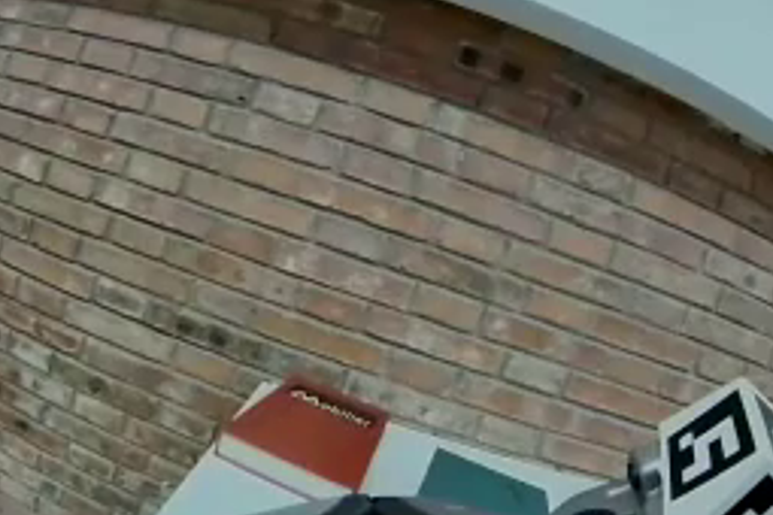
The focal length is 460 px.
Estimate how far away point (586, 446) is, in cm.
74.9
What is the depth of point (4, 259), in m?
0.778
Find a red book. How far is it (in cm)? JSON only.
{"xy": [304, 434], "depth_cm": 54.8}
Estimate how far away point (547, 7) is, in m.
0.553
